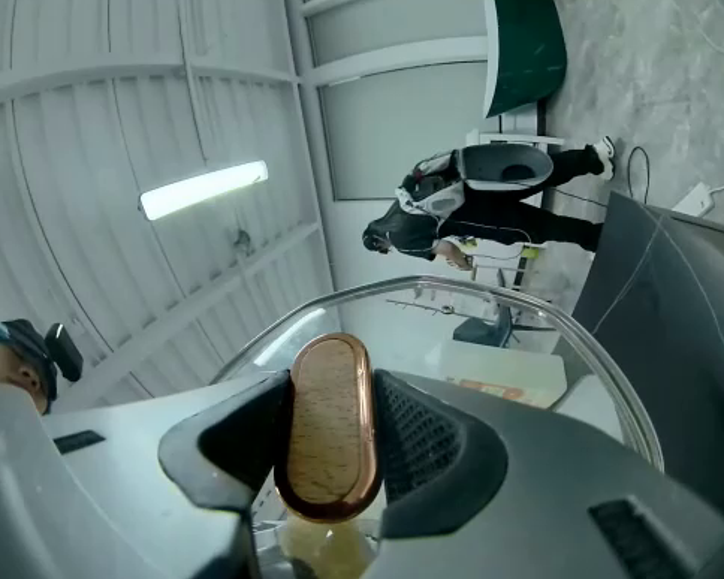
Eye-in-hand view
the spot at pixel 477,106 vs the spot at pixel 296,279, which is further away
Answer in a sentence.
The spot at pixel 296,279 is more distant.
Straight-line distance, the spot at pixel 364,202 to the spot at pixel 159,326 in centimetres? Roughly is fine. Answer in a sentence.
They're about 275 cm apart.
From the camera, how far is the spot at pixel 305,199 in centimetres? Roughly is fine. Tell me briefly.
Around 295 cm.
